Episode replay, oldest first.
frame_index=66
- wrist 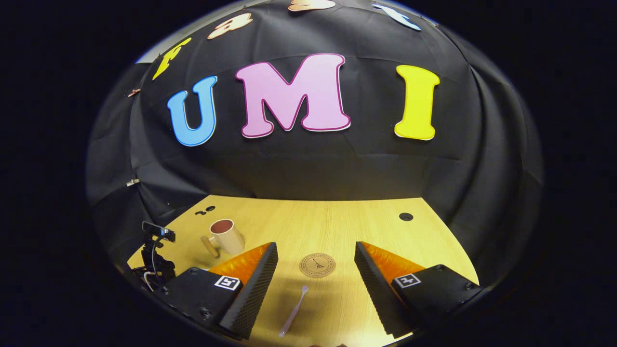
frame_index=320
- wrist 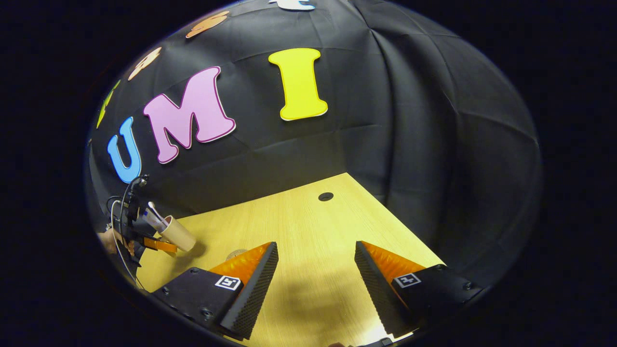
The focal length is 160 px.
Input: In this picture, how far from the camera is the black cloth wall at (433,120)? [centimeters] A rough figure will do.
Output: 35
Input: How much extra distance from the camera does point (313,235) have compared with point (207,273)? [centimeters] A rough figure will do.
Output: 30
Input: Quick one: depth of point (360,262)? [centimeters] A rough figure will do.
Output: 11
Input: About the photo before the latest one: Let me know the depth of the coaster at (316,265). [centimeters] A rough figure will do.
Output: 32
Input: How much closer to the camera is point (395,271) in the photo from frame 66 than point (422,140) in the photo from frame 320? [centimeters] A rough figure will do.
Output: 33
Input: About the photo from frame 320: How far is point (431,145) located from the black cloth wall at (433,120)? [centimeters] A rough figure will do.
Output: 10
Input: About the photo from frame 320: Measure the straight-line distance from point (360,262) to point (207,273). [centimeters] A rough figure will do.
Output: 12
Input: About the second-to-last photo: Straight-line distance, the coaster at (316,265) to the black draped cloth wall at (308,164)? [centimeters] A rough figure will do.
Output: 37
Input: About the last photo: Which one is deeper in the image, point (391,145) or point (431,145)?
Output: point (391,145)
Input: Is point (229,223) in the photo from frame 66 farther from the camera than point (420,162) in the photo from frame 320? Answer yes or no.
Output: No
